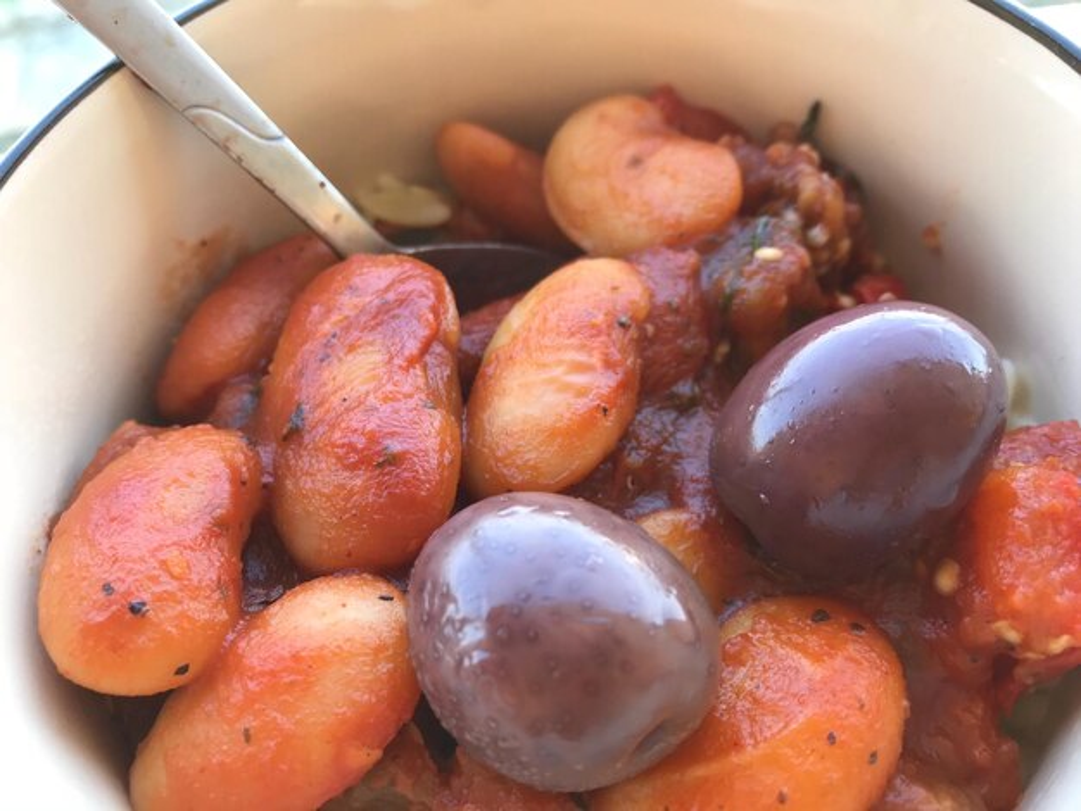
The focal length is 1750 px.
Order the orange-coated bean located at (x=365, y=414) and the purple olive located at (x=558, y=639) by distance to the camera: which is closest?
purple olive
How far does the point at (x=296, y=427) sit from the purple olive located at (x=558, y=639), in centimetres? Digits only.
3.6
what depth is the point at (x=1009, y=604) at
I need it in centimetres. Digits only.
14.4
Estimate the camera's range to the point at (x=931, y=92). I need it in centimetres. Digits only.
17.2
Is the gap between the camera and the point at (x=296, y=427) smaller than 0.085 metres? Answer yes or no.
no
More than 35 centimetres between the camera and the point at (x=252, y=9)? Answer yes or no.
no
